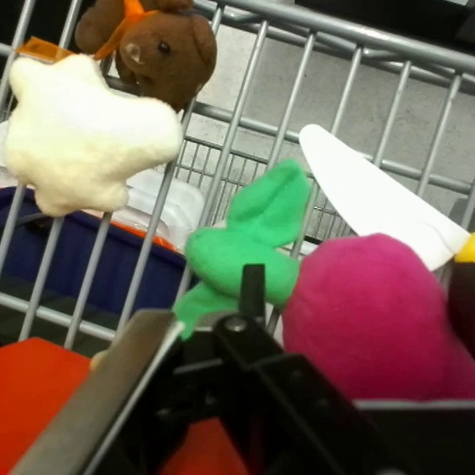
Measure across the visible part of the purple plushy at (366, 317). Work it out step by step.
Real size ≈ 5.6 cm
Opposite edges: (283, 320), (447, 316)
Apparent size = √((447 - 283)² + (320 - 316)²) = 164 px
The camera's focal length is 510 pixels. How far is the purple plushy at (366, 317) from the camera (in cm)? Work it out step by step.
Depth = focal length · real size / apparent size = 510 · 5.6 / 164 = 17.4 cm
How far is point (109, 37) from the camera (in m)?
0.193
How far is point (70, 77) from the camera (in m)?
0.188
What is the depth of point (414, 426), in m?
0.094
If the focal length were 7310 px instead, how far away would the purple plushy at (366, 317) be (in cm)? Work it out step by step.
Depth = focal length · real size / apparent size = 7310 · 5.6 / 164 = 249.6 cm
